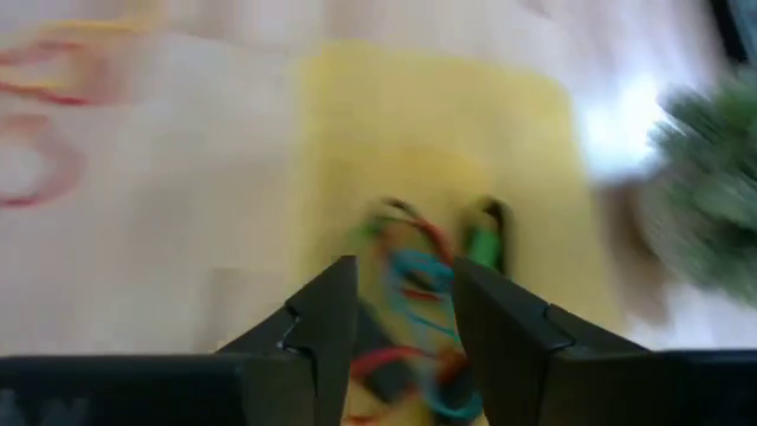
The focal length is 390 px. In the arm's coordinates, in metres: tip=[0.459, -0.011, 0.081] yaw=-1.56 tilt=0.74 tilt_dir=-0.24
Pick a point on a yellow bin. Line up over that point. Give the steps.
Yellow bin: pixel (354, 154)
Going straight down, the gripper lands at: (358, 309)
Error right in the image ~ -0.004 m
Error up in the image ~ 0.084 m
Image right, in the arm's axes = (cos(yaw), sin(yaw)) = (cos(-1.56), sin(-1.56)) = (0.011, -1.000)
Image up, in the arm's axes = (-sin(yaw), cos(yaw)) = (1.000, 0.011)
Move = error right * image right + error up * image up = -0.004 * (0.011, -1.000) + 0.084 * (1.000, 0.011) = (0.084, 0.005) m
New position = tip + move = (0.459, -0.011) + (0.084, 0.005) = (0.543, -0.006) m
Distance to move = sqrt(0.084**2 + 0.005**2) = 0.084 m
Lined up before the move (within 0.02 m)? 0.084 >= 0.02, so no
